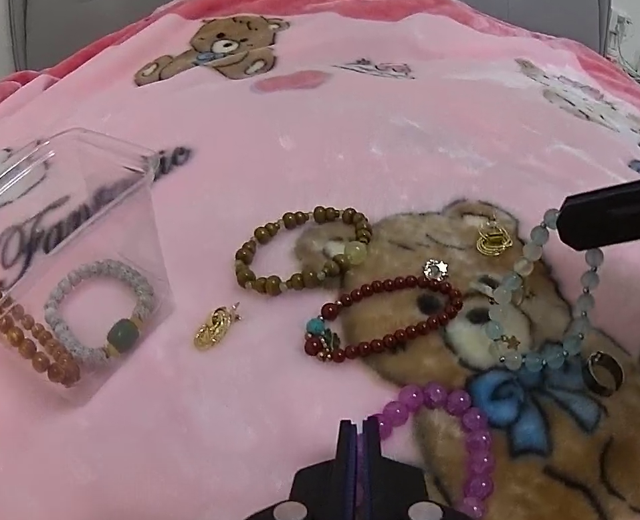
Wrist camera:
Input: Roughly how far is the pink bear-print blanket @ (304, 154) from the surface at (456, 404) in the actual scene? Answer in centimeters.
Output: about 19.8 centimeters
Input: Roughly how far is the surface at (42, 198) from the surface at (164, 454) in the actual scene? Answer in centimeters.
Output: about 22.9 centimeters
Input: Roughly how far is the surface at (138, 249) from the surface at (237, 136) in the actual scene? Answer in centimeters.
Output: about 12.7 centimeters
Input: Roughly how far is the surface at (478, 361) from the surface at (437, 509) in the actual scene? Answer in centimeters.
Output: about 9.9 centimeters
